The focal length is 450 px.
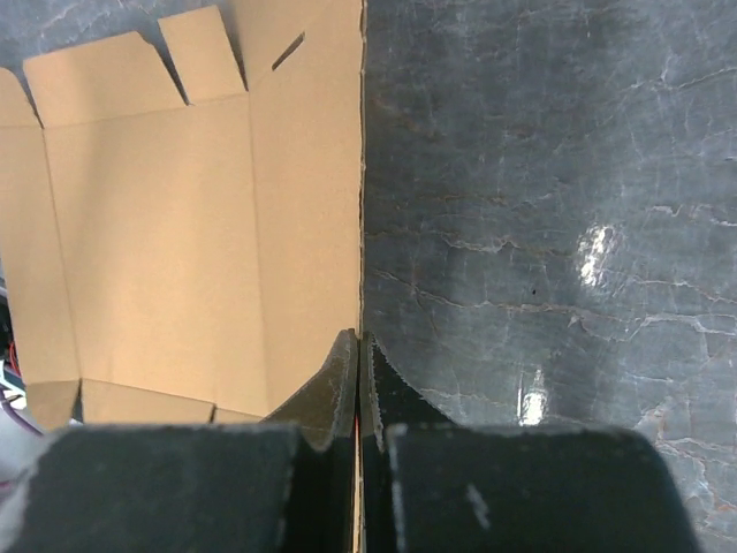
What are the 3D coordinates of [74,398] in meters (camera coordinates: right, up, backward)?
(-0.303, -0.125, -0.462)

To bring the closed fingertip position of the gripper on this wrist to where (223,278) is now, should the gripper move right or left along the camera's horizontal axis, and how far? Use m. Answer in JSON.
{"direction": "left", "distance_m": 0.117}

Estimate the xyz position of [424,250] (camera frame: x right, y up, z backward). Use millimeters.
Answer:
(39, 18, -305)

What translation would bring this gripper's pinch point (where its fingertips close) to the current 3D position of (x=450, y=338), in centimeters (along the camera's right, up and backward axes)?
(6.0, -2.1, -16.0)

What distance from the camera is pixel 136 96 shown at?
372 mm

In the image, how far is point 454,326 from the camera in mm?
307

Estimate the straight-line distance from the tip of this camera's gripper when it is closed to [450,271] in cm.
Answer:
16.4

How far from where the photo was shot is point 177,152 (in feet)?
1.211

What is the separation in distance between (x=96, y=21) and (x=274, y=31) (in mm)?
193

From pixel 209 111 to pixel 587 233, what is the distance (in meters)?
0.289

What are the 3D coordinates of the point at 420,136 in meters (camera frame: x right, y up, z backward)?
(0.035, 0.091, -0.291)

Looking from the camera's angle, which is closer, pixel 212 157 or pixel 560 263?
pixel 560 263

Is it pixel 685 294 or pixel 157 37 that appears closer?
pixel 685 294

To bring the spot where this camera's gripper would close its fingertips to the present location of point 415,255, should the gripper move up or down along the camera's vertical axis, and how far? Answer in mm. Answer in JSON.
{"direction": "up", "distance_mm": 36}

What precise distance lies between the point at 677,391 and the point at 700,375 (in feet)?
0.050

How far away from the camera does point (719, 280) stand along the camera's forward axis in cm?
24.3

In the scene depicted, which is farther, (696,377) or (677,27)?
(696,377)

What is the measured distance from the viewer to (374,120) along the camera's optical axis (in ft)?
0.985

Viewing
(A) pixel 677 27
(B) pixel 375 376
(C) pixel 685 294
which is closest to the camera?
(B) pixel 375 376

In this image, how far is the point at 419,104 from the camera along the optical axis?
0.287 metres

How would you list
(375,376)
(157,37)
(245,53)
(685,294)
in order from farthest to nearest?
(157,37) > (245,53) > (685,294) > (375,376)

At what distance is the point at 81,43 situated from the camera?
388 millimetres

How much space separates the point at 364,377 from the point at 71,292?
448 mm

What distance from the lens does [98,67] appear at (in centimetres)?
37.9

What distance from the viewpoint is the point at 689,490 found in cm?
26.9

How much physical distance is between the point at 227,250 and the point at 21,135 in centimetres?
24.7

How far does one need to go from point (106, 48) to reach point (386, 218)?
0.282 metres
